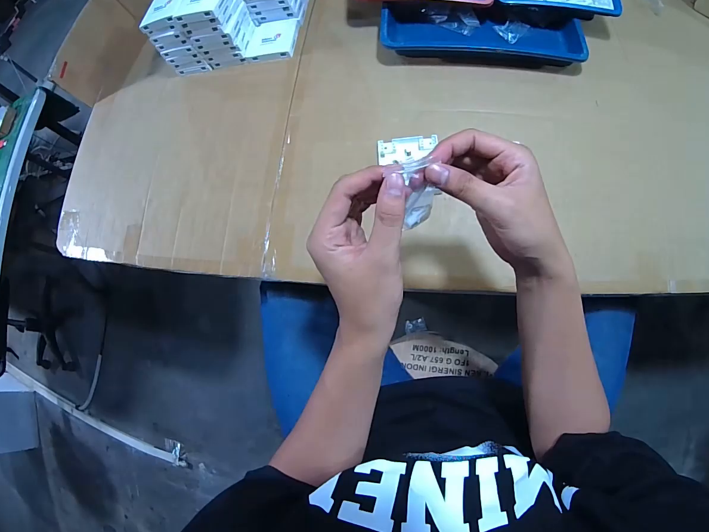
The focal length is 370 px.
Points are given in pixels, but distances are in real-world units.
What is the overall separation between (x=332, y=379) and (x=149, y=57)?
837 mm

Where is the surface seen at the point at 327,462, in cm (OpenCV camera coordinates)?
(-2.9, 19.9, 33.5)

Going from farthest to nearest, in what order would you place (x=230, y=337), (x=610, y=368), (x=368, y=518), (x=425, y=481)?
(x=230, y=337) → (x=610, y=368) → (x=425, y=481) → (x=368, y=518)

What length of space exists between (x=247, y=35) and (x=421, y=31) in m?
0.34

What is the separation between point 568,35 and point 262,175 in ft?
1.98

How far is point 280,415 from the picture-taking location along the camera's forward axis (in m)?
0.55

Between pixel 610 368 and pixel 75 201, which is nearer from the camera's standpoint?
pixel 610 368

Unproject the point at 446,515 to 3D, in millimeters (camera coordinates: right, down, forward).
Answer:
(81, 234, 278)

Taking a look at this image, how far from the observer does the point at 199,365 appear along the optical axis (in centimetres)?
131.2

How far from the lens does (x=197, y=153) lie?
0.60 m

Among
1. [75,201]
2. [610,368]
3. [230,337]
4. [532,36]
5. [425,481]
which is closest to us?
[425,481]

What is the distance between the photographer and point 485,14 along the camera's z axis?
1.714ft

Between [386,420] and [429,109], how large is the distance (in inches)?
17.66

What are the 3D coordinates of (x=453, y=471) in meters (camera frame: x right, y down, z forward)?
(0.090, 0.196, 0.300)

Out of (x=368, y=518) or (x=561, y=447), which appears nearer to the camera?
(x=368, y=518)

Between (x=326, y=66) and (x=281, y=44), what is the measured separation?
0.10 m

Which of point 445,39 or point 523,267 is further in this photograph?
point 445,39

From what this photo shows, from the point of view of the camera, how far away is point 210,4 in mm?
452

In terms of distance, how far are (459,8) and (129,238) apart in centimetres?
73.1

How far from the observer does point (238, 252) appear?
545 millimetres

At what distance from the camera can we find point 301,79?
22.83 inches

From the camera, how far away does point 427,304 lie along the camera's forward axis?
1.11 meters

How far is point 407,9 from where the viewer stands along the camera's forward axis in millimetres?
537
